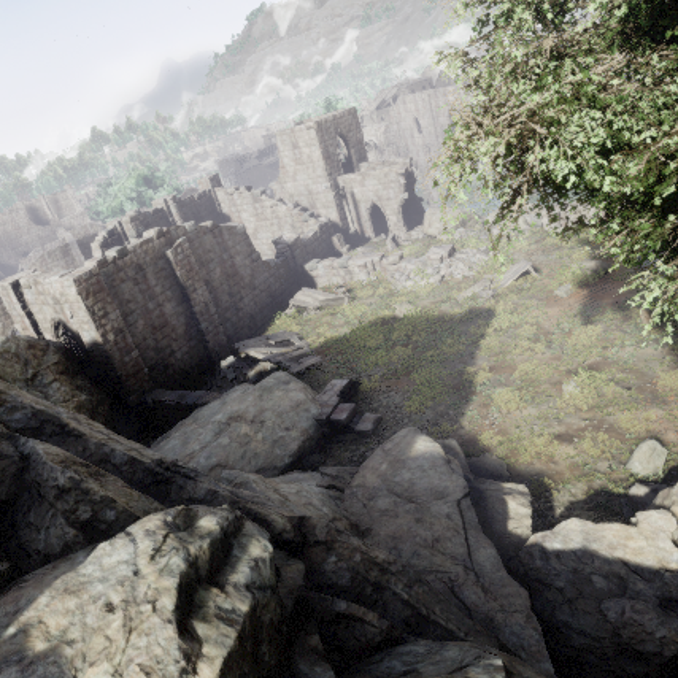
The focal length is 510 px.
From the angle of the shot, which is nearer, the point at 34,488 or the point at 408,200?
the point at 34,488

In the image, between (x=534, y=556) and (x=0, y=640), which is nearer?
(x=0, y=640)

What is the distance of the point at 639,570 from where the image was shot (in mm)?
8528

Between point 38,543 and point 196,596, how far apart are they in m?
2.94

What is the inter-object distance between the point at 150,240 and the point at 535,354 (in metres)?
17.2

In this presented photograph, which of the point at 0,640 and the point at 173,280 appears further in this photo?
the point at 173,280

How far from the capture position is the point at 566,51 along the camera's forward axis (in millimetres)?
7993

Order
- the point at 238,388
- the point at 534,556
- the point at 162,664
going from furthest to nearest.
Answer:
the point at 238,388
the point at 534,556
the point at 162,664

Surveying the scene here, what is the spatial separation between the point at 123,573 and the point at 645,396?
1395 cm

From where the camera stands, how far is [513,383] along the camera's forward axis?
1691cm

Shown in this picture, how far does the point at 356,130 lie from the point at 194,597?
41425 mm

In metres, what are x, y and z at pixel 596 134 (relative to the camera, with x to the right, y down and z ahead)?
(3.46, -2.78, 6.81)

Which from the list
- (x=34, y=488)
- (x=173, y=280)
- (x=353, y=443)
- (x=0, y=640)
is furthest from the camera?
(x=173, y=280)

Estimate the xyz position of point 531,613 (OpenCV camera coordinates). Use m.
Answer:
(2.99, 4.27, 8.32)

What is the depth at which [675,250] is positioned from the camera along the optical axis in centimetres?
862

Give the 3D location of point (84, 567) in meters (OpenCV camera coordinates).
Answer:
(-2.90, 2.59, 5.87)

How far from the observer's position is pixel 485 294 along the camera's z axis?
22.7 m

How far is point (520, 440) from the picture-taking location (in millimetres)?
14407

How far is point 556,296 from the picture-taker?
21.2m

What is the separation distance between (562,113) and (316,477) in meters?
10.8

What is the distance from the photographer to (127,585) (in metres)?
5.43

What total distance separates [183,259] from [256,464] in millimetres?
12327

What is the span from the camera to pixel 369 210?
40.0 metres
